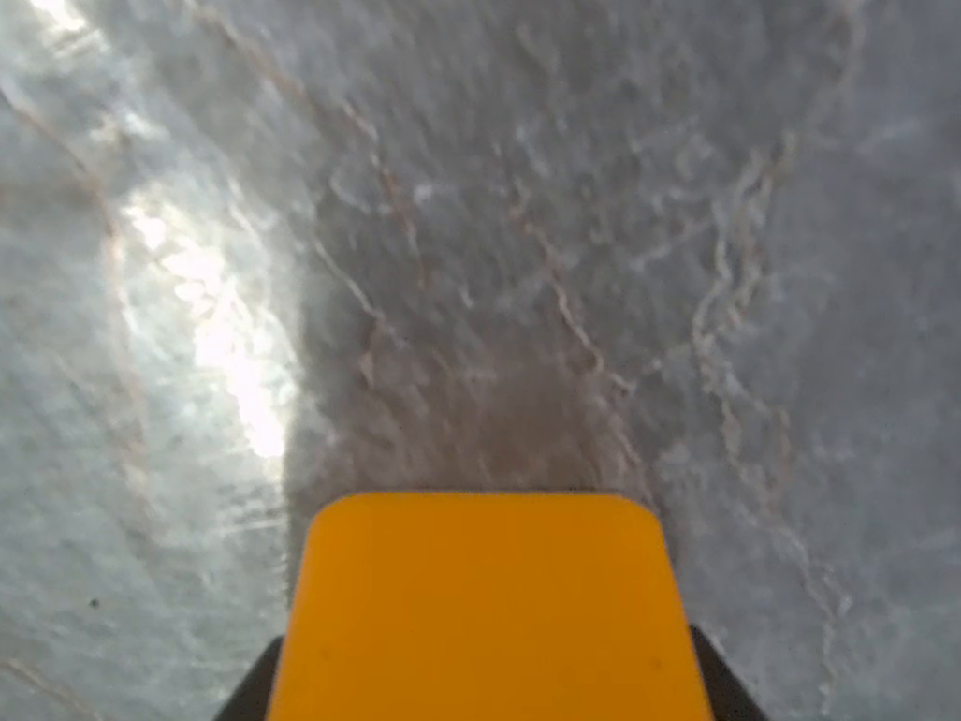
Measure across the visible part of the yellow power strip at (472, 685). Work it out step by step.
Physical span ≈ 4.6 cm
Edges: (273, 685), (704, 685)
Span in the image = 704 - 273 = 431 px
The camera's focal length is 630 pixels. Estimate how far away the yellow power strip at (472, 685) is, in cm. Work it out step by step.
Distance = focal length × physical span / span in the image = 630 × 4.6 / 431 = 6.7 cm
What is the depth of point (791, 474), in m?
0.084
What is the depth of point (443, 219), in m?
0.065
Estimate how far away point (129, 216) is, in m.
0.064
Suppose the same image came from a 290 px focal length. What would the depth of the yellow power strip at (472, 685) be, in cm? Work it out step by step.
Distance = focal length × physical span / span in the image = 290 × 4.6 / 431 = 3.1 cm
